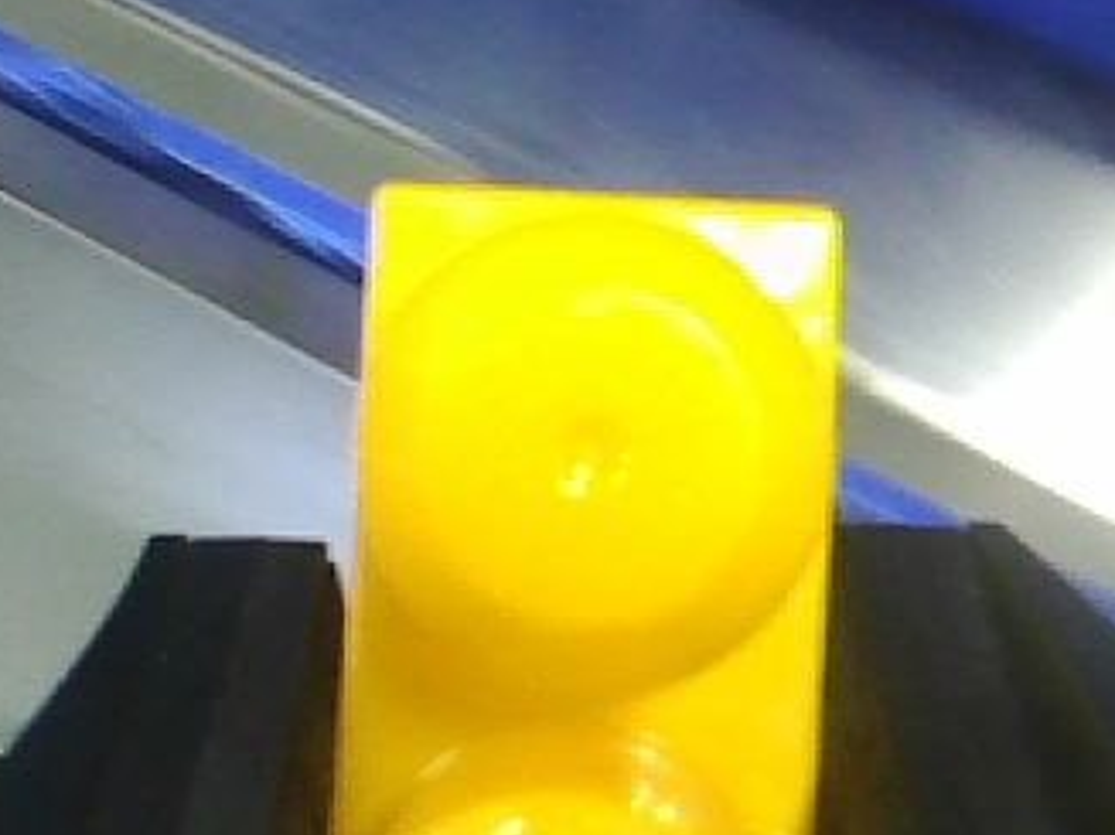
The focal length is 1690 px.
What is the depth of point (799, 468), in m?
0.093
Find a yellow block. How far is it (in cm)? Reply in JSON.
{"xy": [595, 448], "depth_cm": 9.1}
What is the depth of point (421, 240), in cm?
10.4
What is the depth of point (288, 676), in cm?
9.7
